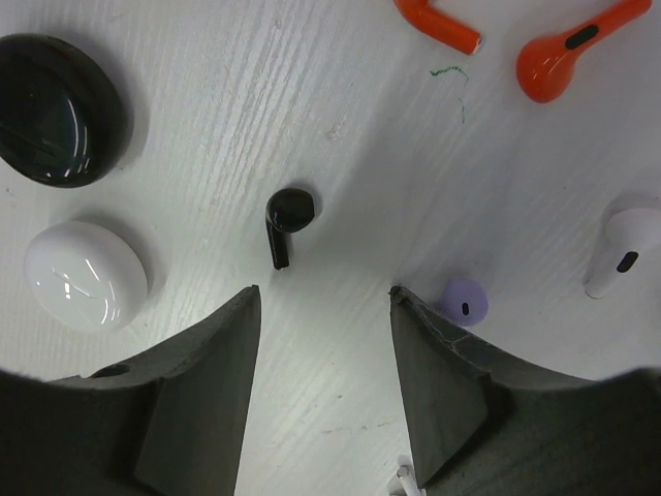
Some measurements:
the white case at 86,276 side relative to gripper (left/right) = left
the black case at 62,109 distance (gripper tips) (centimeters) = 10.5
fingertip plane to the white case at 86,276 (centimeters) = 0.8
